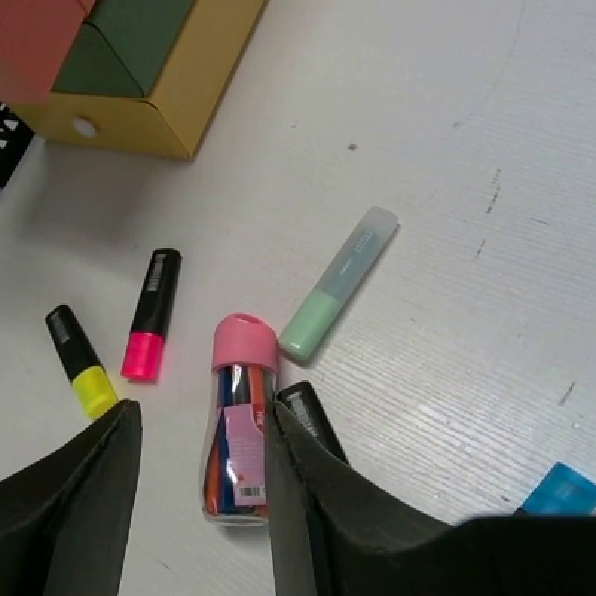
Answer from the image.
(1) how much distance between gripper fingers and the pale green marker
Solution: approx. 0.243m
